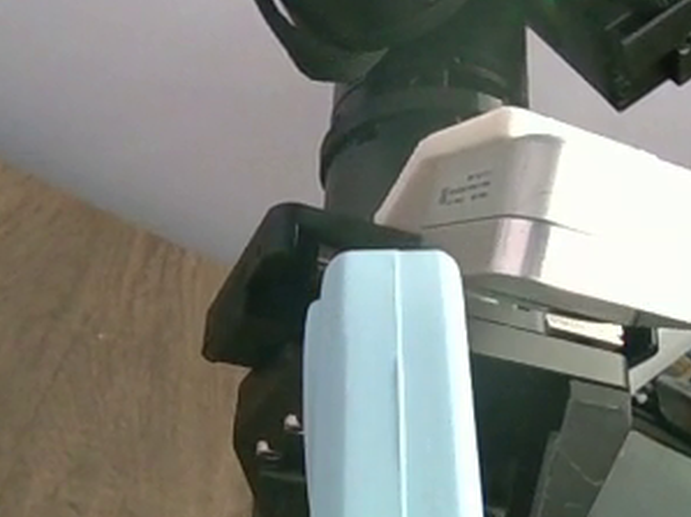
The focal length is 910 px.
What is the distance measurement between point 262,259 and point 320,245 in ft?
0.042

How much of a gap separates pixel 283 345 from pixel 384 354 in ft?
0.483

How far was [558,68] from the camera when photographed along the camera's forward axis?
2.230ft

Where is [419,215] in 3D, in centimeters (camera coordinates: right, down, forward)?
(1.5, -0.8, 17.9)

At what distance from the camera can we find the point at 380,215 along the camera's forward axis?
20.4cm

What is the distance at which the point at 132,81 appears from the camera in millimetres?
716

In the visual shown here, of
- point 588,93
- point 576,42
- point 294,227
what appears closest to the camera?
point 294,227

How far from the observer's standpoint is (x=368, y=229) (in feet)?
0.642

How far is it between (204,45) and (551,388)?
55.6cm

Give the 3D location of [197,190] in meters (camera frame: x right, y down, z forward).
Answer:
(-0.120, -0.055, 0.758)

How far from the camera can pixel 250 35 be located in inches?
27.60

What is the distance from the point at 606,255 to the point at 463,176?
3.0 cm

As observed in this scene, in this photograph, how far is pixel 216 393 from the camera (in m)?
0.601

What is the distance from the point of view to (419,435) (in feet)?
0.217

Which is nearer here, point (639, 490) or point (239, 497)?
point (239, 497)

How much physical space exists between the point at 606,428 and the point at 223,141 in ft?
1.890

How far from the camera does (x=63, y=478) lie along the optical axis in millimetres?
482

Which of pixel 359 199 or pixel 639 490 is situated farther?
pixel 639 490

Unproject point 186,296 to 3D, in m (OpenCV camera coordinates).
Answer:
(-0.116, 0.029, 0.671)

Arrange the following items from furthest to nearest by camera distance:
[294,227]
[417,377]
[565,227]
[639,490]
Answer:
[639,490], [294,227], [565,227], [417,377]

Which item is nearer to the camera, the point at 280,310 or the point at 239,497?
the point at 280,310

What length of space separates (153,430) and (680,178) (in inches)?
17.65

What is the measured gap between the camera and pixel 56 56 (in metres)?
0.706
